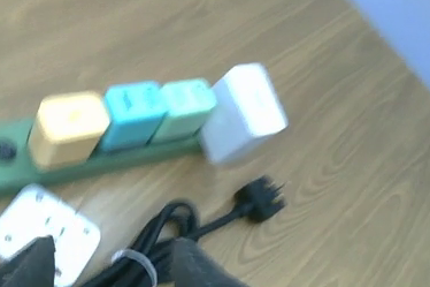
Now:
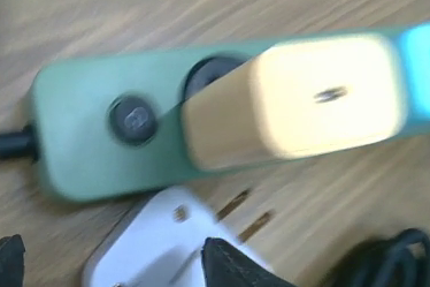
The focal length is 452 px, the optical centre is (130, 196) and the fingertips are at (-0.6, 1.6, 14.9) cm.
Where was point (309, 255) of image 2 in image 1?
[125, 225]
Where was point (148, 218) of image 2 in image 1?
[20, 201]
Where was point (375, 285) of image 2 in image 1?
[156, 228]
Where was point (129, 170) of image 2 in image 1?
[4, 173]
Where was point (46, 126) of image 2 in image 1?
out of view
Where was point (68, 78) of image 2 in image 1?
out of view
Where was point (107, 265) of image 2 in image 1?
[1, 225]
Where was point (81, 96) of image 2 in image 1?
out of view
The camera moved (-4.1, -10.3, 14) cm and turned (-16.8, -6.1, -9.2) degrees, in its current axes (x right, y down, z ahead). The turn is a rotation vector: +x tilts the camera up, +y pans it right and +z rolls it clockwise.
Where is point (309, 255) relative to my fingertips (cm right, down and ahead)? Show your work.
Same point in image 1: (125, 225)
Lens distortion: small
Without the rotation = (125, 225) rotated by (16.8, 6.1, 9.2) degrees = (180, 94)
Parallax in y = 94 - 255 = -161 px
Pixels from centre = 94 - 196 = -102 px
Depth = (focal length * move down - pixels from centre * move ahead) / parallax = (452 * (-10.3) - (-102) * 14) / (-161) = (-4655.6 - (-1428)) / (-161) = -3227.6 / (-161) = 20.0 cm
Right of the camera = (x - centre x) * depth / focal length = (309 - 130) * 20.0 / 452 = 7.9 cm
Down from the camera = (y - centre y) * depth / focal length = (255 - 196) * 20.0 / 452 = 2.6 cm
Offset = (right, down, depth) - fingertips = (7.9, 2.6, 20.0) - (-0.6, 1.6, 14.9) = (8.5, 1.0, 5.1) cm
Is that point where the fingertips would close? no
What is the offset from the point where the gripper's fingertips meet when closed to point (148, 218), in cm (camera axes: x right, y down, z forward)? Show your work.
Same point in image 1: (20, 201)
Lens distortion: small
Without the rotation = (20, 201) rotated by (16.8, 6.1, 9.2) degrees = (78, 52)
Parallax in y = 52 - 218 = -166 px
Pixels from centre = 52 - 196 = -144 px
Depth = (focal length * move down - pixels from centre * move ahead) / parallax = (452 * (-10.3) - (-144) * 14) / (-166) = (-4655.6 - (-2016)) / (-166) = -2639.6 / (-166) = 15.9 cm
Right of the camera = (x - centre x) * depth / focal length = (148 - 130) * 15.9 / 452 = 0.6 cm
Down from the camera = (y - centre y) * depth / focal length = (218 - 196) * 15.9 / 452 = 0.8 cm
Offset = (right, down, depth) - fingertips = (0.6, 0.8, 15.9) - (-0.6, 1.6, 14.9) = (1.2, -0.8, 1.0) cm
Is that point where the fingertips would close? maybe
